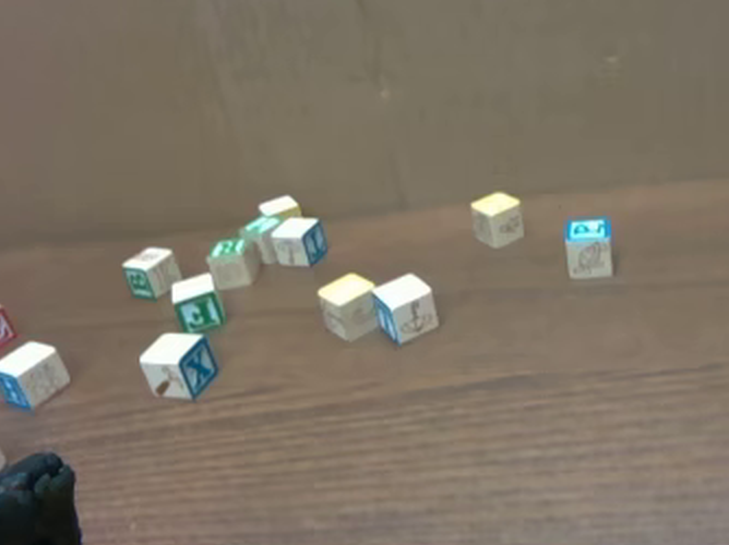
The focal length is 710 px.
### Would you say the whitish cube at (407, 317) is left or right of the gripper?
Left, no doubt.

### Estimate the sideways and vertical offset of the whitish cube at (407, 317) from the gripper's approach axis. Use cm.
Move 2.8 cm left and 16.5 cm down.

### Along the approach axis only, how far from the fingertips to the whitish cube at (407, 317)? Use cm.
Approx. 31.8 cm.

